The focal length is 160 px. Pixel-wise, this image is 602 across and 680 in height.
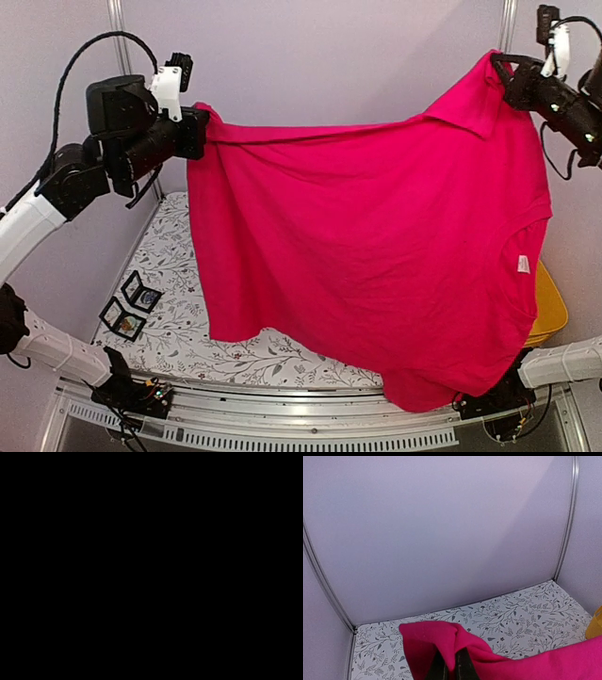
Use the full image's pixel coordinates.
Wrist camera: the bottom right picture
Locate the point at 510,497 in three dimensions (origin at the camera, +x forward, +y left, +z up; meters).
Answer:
(0.549, -0.230, 0.263)

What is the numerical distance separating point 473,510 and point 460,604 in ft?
1.45

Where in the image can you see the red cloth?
[429,638]

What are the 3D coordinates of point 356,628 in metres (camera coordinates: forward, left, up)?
(0.641, 0.457, -0.304)

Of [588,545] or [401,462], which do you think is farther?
[588,545]

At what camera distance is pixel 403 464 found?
406mm

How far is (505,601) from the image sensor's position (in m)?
0.74

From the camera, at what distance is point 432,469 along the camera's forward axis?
0.44 m

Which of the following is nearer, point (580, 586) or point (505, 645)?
point (505, 645)

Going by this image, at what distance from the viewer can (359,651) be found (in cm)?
52.1

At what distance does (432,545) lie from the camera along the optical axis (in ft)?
1.87

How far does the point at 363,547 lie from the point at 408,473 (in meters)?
0.29

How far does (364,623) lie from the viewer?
66.0 centimetres

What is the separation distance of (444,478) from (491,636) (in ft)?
1.98

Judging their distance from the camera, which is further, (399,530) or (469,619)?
(469,619)

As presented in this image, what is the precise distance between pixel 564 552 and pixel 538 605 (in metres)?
0.37

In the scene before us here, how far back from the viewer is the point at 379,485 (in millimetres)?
419

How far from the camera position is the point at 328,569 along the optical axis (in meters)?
0.49
